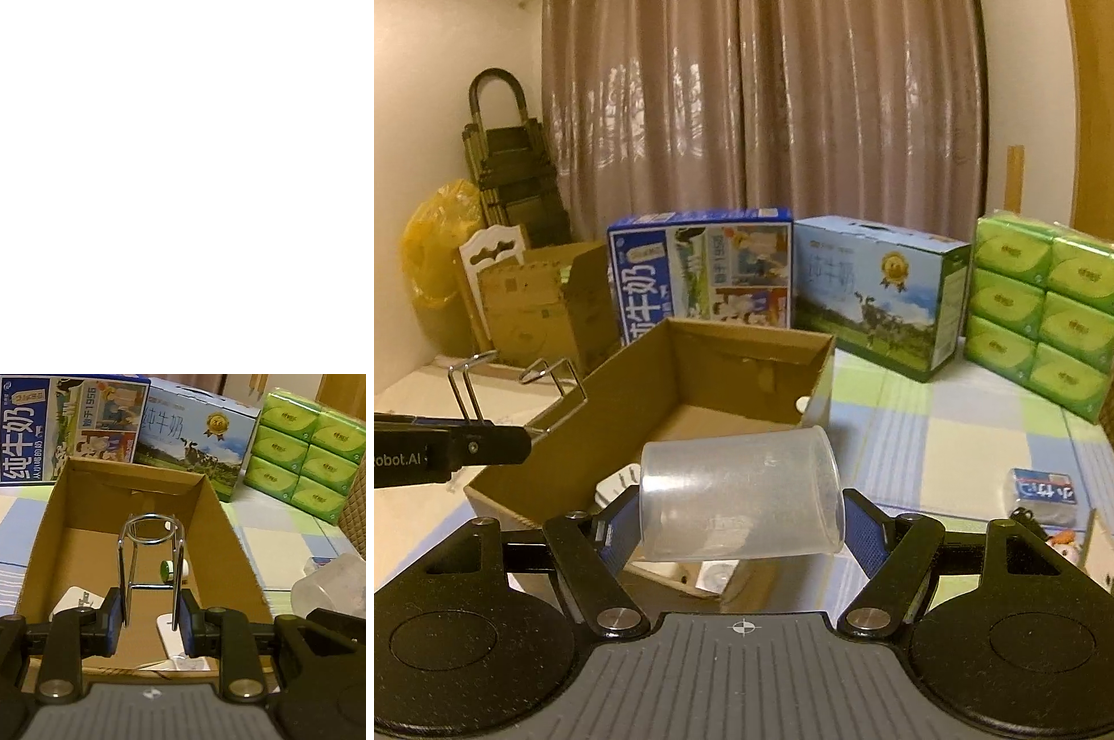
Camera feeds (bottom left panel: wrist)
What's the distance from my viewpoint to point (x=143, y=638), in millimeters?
approximately 384 mm
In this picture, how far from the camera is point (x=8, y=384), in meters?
approximately 0.418 m
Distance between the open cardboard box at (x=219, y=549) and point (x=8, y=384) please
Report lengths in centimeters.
approximately 42.4 cm
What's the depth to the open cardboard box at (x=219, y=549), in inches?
approximately 16.2 in
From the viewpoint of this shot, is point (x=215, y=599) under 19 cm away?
no
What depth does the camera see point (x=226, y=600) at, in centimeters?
approximately 37.4 cm
